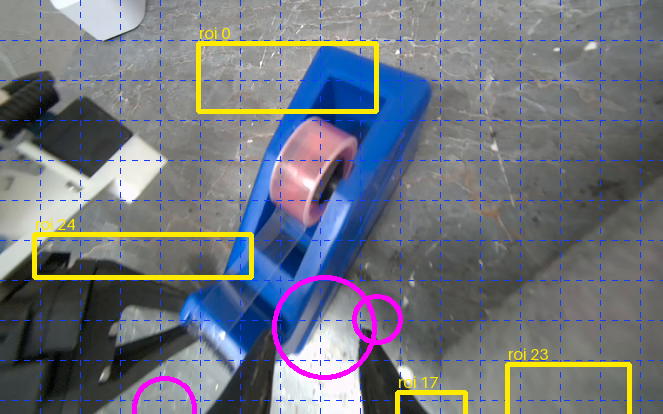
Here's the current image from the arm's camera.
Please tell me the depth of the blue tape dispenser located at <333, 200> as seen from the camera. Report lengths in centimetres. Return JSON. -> {"answer_cm": 9.9}
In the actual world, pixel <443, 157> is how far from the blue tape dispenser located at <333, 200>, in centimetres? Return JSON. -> {"answer_cm": 9.7}
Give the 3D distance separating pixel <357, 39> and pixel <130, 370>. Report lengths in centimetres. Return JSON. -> {"answer_cm": 26.2}
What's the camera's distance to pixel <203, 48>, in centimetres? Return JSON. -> {"answer_cm": 23.0}
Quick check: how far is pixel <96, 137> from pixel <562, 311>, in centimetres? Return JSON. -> {"answer_cm": 21.9}
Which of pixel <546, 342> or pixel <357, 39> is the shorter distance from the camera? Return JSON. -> {"answer": "pixel <546, 342>"}
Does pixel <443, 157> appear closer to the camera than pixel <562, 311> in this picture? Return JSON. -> {"answer": false}
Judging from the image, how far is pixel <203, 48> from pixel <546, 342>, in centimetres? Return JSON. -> {"answer_cm": 31.5}
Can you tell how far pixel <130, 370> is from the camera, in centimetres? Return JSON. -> {"answer_cm": 13.7}
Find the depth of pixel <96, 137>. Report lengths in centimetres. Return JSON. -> {"answer_cm": 11.5}
